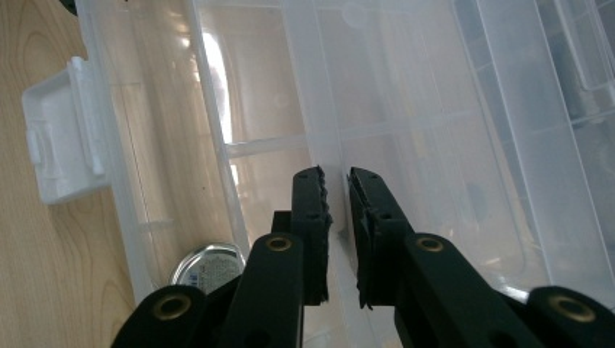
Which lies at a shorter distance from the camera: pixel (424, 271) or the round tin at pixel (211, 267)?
pixel (424, 271)
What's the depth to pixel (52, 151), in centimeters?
approx. 18.3 cm
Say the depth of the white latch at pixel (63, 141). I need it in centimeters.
approx. 18.2 cm
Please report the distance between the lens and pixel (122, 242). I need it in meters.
approx. 0.235 m
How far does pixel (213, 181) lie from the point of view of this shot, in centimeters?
approx. 26.8 cm
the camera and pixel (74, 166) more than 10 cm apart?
yes
